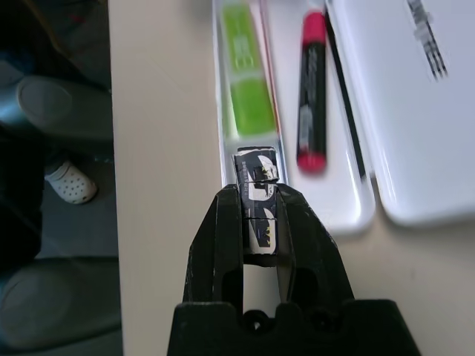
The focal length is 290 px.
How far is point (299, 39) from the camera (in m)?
0.221
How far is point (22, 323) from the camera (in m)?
0.277
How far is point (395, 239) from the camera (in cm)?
17.1
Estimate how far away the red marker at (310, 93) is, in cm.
18.6
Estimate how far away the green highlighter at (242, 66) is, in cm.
19.9
